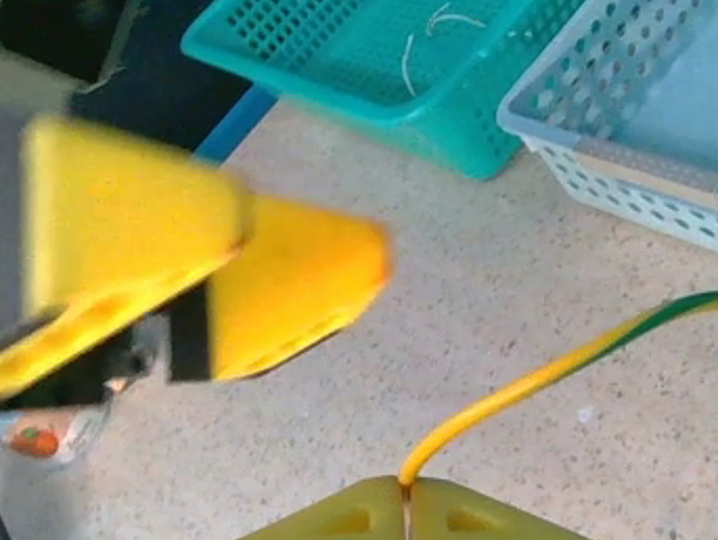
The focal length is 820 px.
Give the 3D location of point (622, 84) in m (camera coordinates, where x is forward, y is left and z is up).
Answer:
(0.476, -0.157, 0.111)

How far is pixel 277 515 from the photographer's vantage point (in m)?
0.475

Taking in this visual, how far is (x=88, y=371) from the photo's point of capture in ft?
0.702

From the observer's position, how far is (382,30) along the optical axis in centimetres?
71.6

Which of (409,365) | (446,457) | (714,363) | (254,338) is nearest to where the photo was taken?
(254,338)

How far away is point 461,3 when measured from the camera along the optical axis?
2.203 feet

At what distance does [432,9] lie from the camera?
690 millimetres

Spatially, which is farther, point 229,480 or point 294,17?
point 294,17

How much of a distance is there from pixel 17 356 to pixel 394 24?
618 mm

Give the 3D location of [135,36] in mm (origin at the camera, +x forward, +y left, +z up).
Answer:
(750, 205, 215)

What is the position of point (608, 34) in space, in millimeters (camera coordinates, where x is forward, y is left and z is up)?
(456, -143, 135)

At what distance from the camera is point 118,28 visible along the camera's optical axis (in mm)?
228

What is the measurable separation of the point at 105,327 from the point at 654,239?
35.2 cm

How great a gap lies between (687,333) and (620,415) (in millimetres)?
52

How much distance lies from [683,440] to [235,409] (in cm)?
29.0

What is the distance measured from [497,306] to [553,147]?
0.108 metres

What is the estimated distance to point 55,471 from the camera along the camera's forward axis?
0.620 meters

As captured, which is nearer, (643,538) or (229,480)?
(643,538)

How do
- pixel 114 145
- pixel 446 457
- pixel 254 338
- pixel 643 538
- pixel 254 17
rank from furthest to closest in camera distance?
pixel 254 17
pixel 446 457
pixel 643 538
pixel 254 338
pixel 114 145

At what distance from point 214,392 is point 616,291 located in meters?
0.281

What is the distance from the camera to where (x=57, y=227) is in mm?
135

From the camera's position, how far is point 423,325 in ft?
1.621

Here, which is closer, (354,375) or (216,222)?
(216,222)
